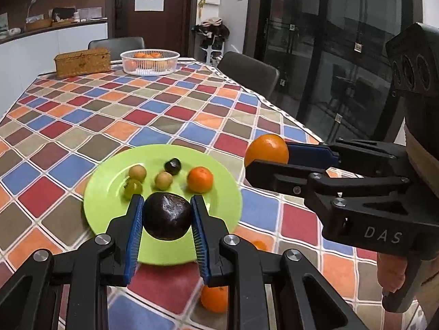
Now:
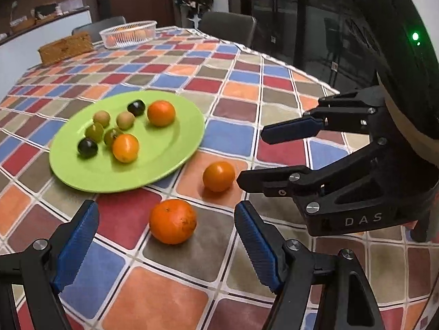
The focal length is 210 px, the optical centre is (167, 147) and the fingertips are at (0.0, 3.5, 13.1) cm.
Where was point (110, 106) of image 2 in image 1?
[144, 157]
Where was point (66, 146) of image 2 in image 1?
[102, 200]
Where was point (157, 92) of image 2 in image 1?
[189, 148]
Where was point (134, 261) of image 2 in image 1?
[182, 324]
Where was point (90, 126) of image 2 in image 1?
[128, 182]
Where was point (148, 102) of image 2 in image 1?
[184, 162]
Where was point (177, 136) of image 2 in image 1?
[215, 207]
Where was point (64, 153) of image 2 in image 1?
[100, 209]
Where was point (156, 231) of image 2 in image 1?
[205, 301]
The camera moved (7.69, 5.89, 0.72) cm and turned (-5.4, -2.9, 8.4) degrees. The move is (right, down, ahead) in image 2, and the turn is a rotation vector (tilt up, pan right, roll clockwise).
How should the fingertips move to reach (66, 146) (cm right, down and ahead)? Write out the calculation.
In image 1: (102, 200)
Lens distortion: too large to triangulate
Depth ≈ 27.7 cm
Right of the camera ≈ -14.4 cm
Down from the camera ≈ -0.1 cm
From the fingertips = (right, down, depth) − fingertips = (-14.4, -0.1, 27.7) − (0.0, 3.5, 13.1) = (-14.4, -3.6, 14.6) cm
Would the fingertips close on that exact spot? no
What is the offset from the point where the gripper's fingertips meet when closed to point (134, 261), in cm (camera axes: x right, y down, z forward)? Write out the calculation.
In image 1: (182, 324)
Lens distortion: too large to triangulate
Depth ≈ 16.2 cm
Right of the camera ≈ -2.9 cm
Down from the camera ≈ 9.9 cm
From the fingertips = (right, down, depth) − fingertips = (-2.9, 9.9, 16.2) − (0.0, 3.5, 13.1) = (-2.9, 6.4, 3.1) cm
Would the fingertips close on that exact spot? no
